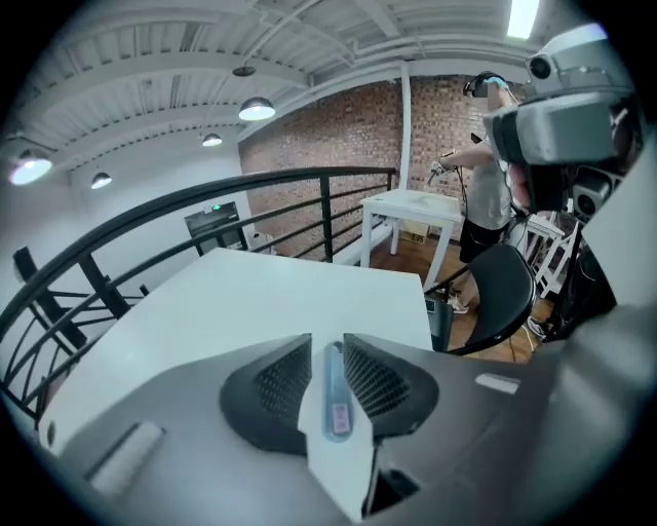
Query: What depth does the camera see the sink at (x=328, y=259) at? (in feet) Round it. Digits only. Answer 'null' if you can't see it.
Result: null
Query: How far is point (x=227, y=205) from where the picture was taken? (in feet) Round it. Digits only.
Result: 16
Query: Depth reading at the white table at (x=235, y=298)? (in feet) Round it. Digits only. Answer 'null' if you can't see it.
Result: 1
